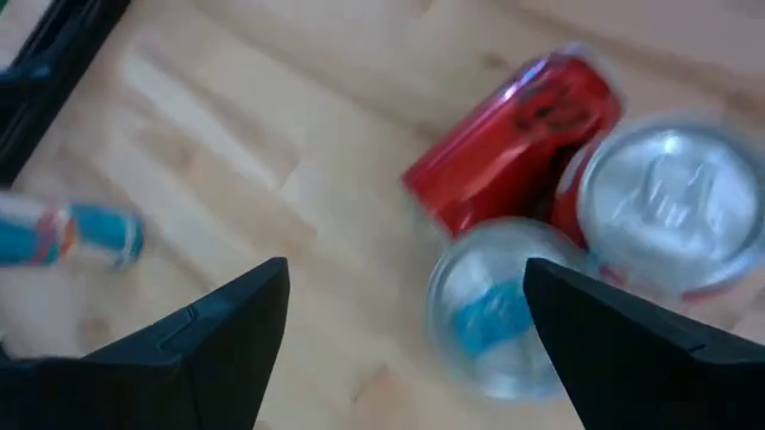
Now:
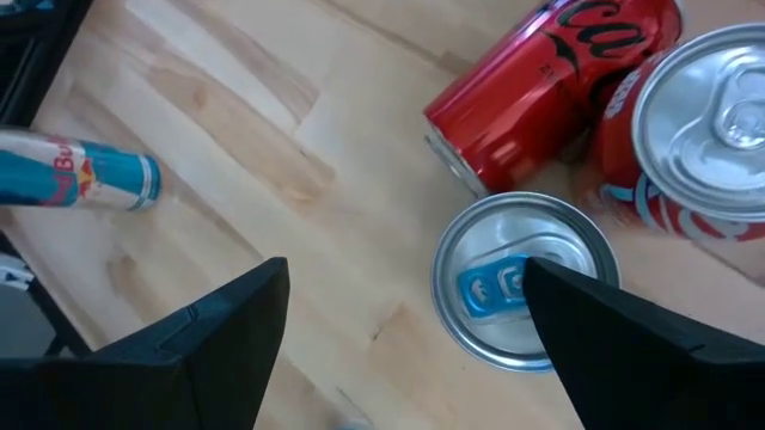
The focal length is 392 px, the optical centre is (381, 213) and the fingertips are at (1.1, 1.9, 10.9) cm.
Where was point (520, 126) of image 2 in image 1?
[488, 189]
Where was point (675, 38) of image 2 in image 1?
[617, 120]
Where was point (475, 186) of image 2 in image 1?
[448, 245]
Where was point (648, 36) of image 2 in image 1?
[595, 115]
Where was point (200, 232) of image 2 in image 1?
[180, 291]
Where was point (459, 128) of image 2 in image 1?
[434, 191]
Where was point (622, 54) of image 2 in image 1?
[574, 129]
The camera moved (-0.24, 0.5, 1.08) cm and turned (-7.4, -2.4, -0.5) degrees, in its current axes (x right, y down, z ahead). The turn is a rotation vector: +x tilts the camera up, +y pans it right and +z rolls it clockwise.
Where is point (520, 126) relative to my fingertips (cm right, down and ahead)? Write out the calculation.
Same point in image 1: (488, 189)
Lens distortion: small
With the camera's turn undone = (488, 189) rotated by (7.4, 2.4, 0.5) degrees = (508, 138)
Disparity in x = 508 − 520 = -12 px
Pixels from centre = 508 − 381 = 127 px
Depth = (focal length × move right − pixels from centre × move ahead) ÷ disparity = (392 × (-0.24) − 127 × 1.08) ÷ (-12) = (-94.08 − 137.16) ÷ (-12) = -231.24 ÷ (-12) = 19.3 cm
Right of the camera = (x − centre x) × depth ÷ focal length = (520 − 381) × 19.3 ÷ 392 = 6.8 cm
Down from the camera = (y − centre y) × depth ÷ focal length = (126 − 213) × 19.3 ÷ 392 = -4.3 cm
From the fingertips = (right, down, depth) − fingertips = (6.8, -4.3, 19.3) − (1.1, 1.9, 10.9) = (5.7, -6.2, 8.4) cm
Between the fingers? no
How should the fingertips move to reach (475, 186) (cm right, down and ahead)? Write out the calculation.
Same point in image 1: (448, 245)
Lens distortion: small, but the point shifts too little to triangulate reliably
Estimated depth ≈ 21.5 cm
Right of the camera = (x − centre x) × depth ÷ focal length = (475 − 381) × 21.5 ÷ 392 = 5.2 cm
Down from the camera = (y − centre y) × depth ÷ focal length = (186 − 213) × 21.5 ÷ 392 = -1.5 cm
From the fingertips = (right, down, depth) − fingertips = (5.2, -1.5, 21.5) − (1.1, 1.9, 10.9) = (4.1, -3.4, 10.6) cm
Between the fingers? no
